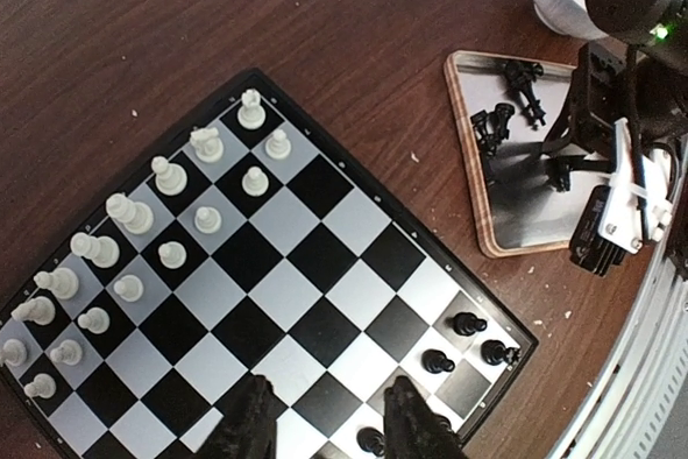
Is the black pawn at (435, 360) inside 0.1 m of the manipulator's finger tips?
No
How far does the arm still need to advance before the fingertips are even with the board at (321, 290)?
12.0 cm
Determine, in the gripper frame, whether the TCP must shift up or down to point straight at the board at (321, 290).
Down
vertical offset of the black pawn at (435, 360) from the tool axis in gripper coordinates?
9.8 cm down
